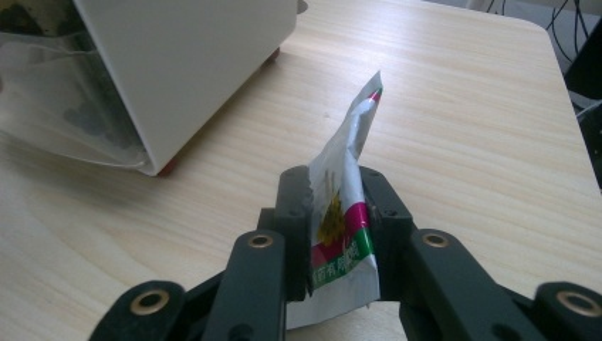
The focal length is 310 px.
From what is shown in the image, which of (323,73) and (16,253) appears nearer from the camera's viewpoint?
(16,253)

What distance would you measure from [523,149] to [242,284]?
0.644 ft

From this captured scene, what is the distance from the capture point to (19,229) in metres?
0.137

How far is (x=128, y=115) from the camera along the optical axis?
11.1 centimetres

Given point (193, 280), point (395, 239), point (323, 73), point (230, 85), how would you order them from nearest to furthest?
1. point (395, 239)
2. point (193, 280)
3. point (230, 85)
4. point (323, 73)

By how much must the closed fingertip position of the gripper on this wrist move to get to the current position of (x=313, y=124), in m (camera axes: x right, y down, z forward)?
(-0.001, -0.035, 0.078)

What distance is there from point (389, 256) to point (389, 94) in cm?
16.3

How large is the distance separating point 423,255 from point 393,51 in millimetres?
225

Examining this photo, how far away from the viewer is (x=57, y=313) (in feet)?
0.381

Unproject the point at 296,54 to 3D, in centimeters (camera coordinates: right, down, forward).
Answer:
(-0.3, -9.1, 24.2)

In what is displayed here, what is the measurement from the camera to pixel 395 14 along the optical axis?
0.298 metres

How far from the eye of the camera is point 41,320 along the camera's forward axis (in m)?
0.115

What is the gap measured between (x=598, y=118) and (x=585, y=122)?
3.9 cm

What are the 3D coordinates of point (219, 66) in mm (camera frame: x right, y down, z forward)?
(-40, -52, 153)

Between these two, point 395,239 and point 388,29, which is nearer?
point 395,239

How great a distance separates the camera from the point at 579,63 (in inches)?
39.90

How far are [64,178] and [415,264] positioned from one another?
17.2cm

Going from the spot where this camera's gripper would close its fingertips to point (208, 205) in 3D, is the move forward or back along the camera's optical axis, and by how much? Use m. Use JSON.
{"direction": "forward", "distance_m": 0.037}

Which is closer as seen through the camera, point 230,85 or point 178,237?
point 178,237

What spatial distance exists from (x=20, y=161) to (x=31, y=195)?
28 millimetres

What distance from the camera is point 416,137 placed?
187 mm

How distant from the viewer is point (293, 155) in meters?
0.173

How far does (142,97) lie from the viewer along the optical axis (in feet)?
0.371

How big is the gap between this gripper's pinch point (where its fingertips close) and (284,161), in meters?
0.062

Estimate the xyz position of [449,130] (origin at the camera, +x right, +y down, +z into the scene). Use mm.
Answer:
(93, -25, 193)

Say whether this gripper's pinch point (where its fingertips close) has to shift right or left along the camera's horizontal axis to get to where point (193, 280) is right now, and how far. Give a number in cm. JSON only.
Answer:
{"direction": "left", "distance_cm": 5.3}

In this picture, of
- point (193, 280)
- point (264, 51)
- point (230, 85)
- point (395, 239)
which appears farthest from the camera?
point (264, 51)
